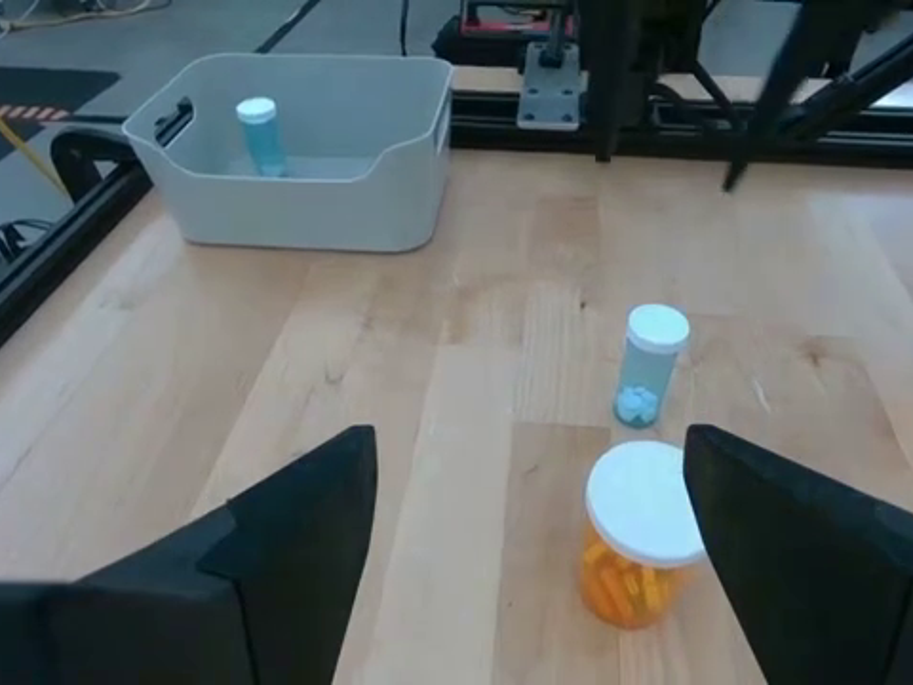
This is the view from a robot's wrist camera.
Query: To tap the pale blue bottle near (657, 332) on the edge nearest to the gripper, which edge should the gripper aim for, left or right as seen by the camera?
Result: Left
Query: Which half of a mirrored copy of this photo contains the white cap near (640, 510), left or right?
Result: Left
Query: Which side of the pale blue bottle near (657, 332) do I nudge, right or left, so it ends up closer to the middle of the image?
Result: Right
